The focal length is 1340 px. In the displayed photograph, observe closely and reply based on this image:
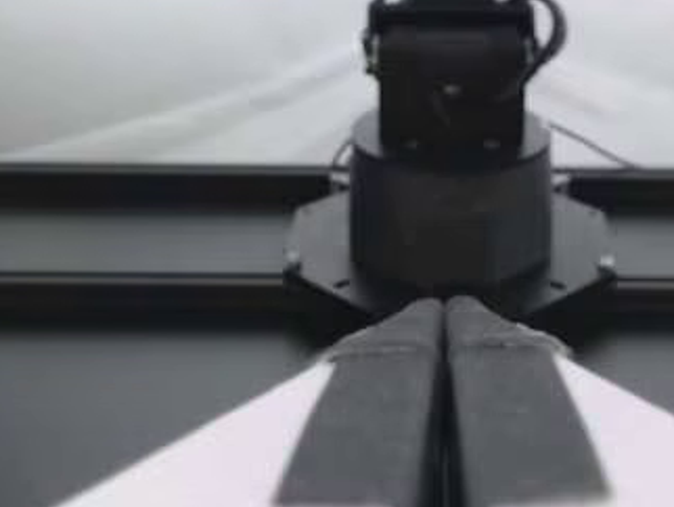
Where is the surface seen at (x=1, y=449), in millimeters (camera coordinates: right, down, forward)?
(-165, 97, 675)

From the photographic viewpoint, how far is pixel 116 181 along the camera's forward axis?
92.8 centimetres

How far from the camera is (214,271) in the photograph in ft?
2.720

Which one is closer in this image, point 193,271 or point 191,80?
point 193,271

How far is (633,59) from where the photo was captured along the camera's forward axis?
1002 millimetres

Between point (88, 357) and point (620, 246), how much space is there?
33.6cm

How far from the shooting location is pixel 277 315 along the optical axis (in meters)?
0.784

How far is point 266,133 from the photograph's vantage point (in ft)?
3.436

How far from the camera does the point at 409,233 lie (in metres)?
0.742

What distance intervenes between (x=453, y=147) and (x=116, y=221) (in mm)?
268

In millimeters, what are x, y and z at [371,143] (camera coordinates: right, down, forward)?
(19, -62, 754)

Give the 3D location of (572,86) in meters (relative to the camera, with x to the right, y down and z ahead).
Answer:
(0.181, -0.129, 1.024)

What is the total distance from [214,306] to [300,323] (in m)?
0.054

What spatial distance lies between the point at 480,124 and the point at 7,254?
0.325m

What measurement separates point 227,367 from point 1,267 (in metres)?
0.191

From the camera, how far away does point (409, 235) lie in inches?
29.22

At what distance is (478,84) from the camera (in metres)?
0.688

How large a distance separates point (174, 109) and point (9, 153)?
132 mm

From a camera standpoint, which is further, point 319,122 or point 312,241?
point 319,122

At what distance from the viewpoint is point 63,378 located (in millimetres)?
732

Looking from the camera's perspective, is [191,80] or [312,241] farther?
[191,80]
